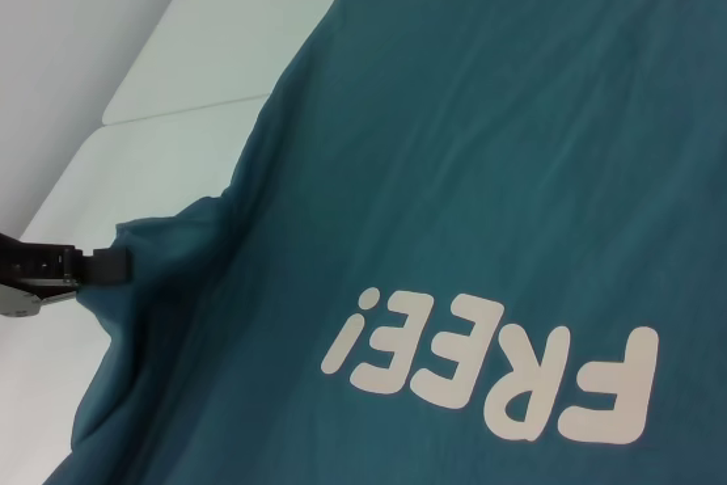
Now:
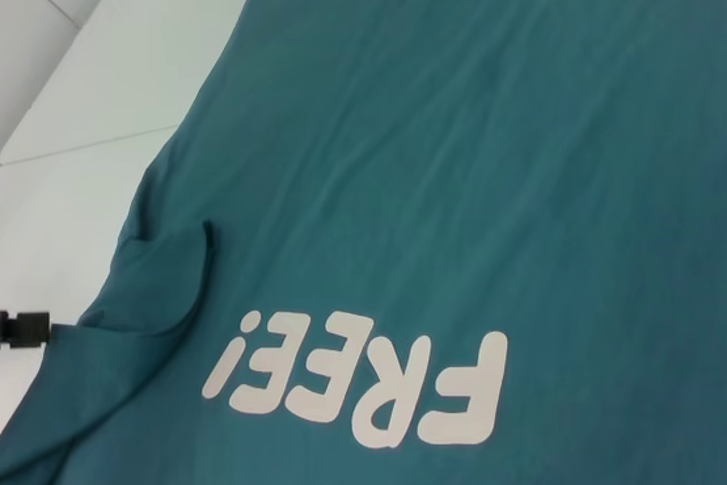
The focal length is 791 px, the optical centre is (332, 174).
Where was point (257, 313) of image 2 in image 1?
[376, 291]
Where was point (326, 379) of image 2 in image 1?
[454, 364]
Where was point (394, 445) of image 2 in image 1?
[532, 438]
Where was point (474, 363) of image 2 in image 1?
[621, 359]
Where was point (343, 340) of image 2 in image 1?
[471, 324]
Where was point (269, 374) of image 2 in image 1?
[391, 353]
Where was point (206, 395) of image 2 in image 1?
[325, 370]
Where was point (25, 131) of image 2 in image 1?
[126, 92]
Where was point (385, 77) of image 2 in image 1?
[508, 47]
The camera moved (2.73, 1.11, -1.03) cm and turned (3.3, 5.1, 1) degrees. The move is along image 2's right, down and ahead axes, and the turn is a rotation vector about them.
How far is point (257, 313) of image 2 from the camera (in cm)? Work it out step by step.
Match in image 1: (376, 291)
Lens distortion: small
Without the rotation = (376, 291) rotated by (-3.3, -5.1, -1) degrees = (308, 338)
Shift in x = 308 - 257 = 51 px
Pixels from centre = 308 - 332 = -24 px
Depth = (focal length * move right - pixels from centre * move ahead) / shift = (791 * 2.73 - (-24) * (-1.03)) / 51 = (2159.43 - 24.72) / 51 = 2134.71 / 51 = 41.9 cm
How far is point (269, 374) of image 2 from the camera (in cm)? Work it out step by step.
Match in image 1: (391, 353)
Lens distortion: small
Without the rotation = (391, 353) rotated by (-3.3, -5.1, -1) degrees = (324, 401)
Shift in x = 324 - 269 = 55 px
Pixels from centre = 324 - 332 = -8 px
Depth = (focal length * move right - pixels from centre * move ahead) / shift = (791 * 2.73 - (-8) * (-1.03)) / 55 = (2159.43 - 8.24) / 55 = 2151.19 / 55 = 39.1 cm
